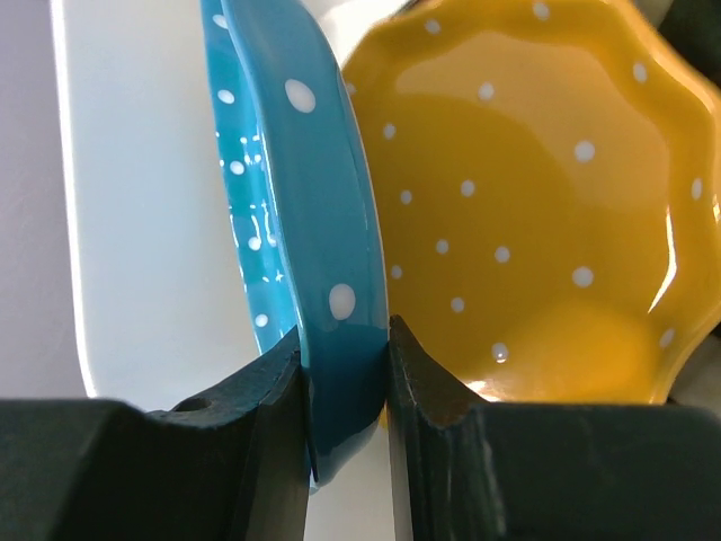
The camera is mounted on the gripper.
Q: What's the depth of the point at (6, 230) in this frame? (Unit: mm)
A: about 595 mm
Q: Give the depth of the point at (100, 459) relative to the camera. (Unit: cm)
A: about 3.4 cm
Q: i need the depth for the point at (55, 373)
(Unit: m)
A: about 0.675 m
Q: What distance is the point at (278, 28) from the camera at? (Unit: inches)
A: about 3.9 in
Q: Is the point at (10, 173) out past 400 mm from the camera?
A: yes
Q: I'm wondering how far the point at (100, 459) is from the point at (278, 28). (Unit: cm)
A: about 9.6 cm
